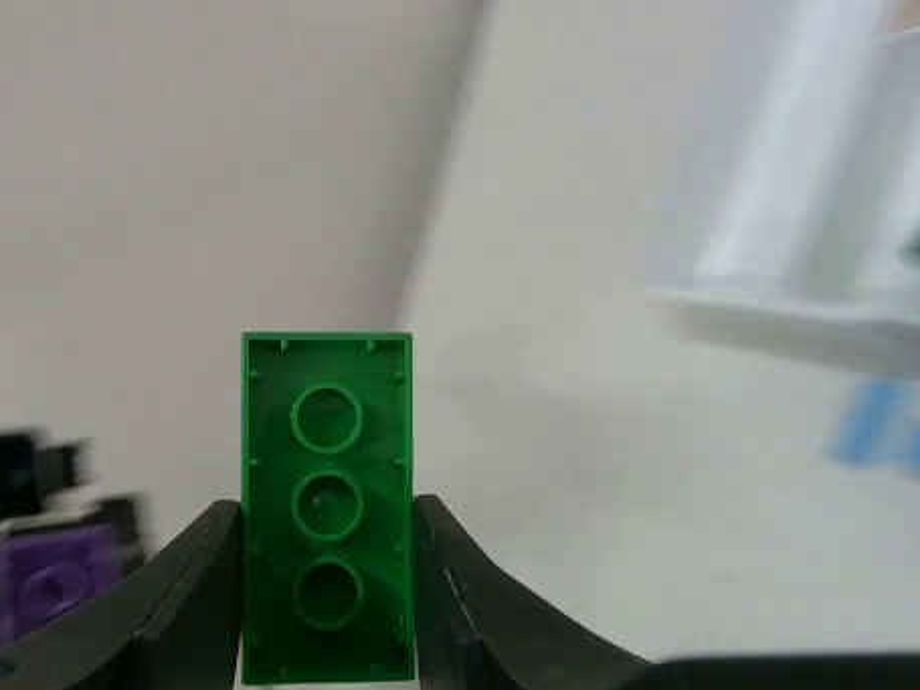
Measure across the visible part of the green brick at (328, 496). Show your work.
Physical size ≈ 6.1 cm
Edges: (328, 334), (328, 680)
Size in pixels = 680 − 334 = 346 px
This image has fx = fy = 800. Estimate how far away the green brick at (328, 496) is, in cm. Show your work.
Depth = focal length × physical size / size in pixels = 800 × 6.1 / 346 = 14.1 cm
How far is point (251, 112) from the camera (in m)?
0.80
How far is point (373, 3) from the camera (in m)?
0.84
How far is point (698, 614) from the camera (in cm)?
32.1
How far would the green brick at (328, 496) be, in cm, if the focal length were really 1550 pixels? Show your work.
Depth = focal length × physical size / size in pixels = 1550 × 6.1 / 346 = 27.3 cm
